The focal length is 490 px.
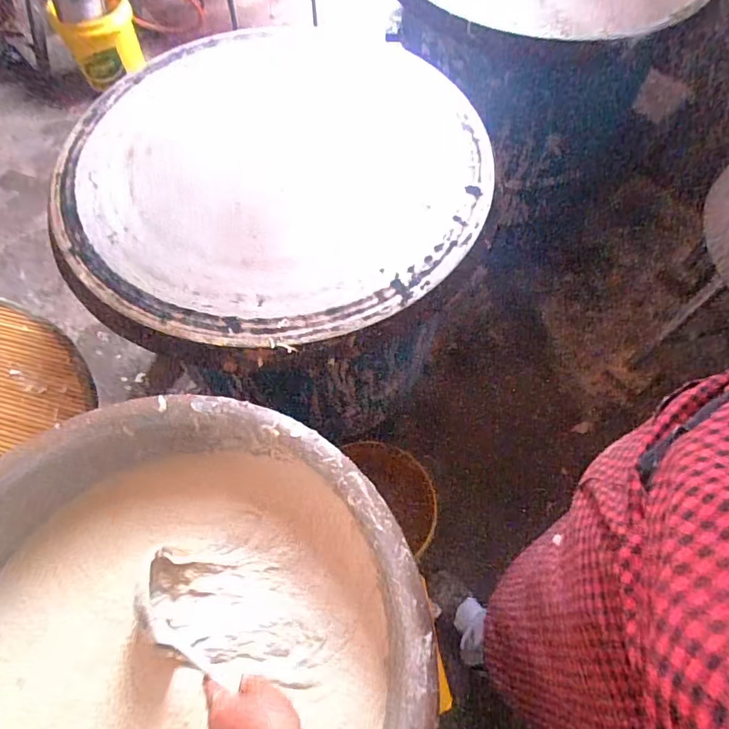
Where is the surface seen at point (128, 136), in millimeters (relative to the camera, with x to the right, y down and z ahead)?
(-351, -339, 730)

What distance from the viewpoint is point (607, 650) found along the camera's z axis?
1.074ft

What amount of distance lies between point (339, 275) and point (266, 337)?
12.5 cm

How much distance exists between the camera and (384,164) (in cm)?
72.9

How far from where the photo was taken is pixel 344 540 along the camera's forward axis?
600 millimetres

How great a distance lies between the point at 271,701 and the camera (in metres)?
0.387

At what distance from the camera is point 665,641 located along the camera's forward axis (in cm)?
15.4

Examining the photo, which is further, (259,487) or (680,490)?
(259,487)

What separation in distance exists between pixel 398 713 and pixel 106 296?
570 millimetres

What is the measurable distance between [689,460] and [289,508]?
48.0 cm

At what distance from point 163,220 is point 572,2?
95.3 centimetres

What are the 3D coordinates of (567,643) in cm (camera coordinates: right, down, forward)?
(15.8, 21.8, 38.2)

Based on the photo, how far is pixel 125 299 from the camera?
61.0 centimetres

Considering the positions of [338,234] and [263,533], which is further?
[338,234]

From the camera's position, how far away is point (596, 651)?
13.34 inches

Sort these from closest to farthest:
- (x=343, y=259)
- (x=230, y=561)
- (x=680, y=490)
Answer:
1. (x=680, y=490)
2. (x=230, y=561)
3. (x=343, y=259)

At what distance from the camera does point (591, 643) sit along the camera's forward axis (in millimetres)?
344

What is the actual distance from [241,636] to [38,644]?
8.92 inches

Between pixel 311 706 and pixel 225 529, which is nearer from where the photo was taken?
pixel 311 706

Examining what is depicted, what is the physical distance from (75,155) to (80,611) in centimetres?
61.5

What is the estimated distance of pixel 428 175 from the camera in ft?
2.331

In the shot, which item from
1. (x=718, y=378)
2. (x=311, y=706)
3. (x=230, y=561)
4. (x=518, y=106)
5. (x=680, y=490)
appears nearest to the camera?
(x=680, y=490)

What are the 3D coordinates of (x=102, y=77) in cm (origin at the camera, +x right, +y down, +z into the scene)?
(-100.2, -109.5, 187.0)
